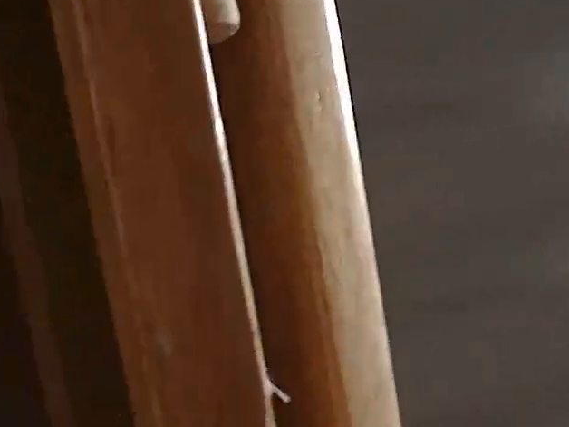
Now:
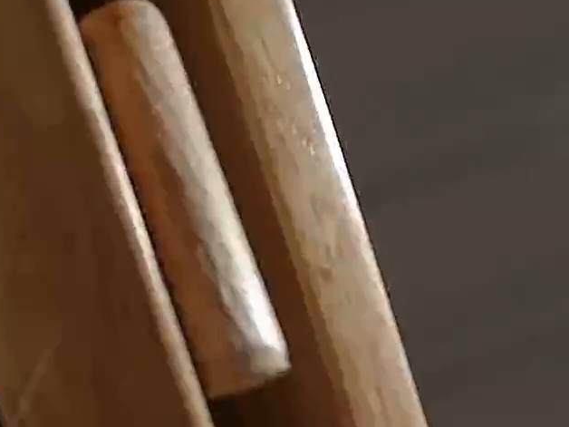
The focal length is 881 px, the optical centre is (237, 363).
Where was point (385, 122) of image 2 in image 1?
hidden
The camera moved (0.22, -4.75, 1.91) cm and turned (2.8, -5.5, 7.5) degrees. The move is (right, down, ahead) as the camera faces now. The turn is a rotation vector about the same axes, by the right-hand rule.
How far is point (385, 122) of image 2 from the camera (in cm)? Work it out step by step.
Match in image 1: hidden, so can't triangulate
Depth by eye ≈ 100.1 cm
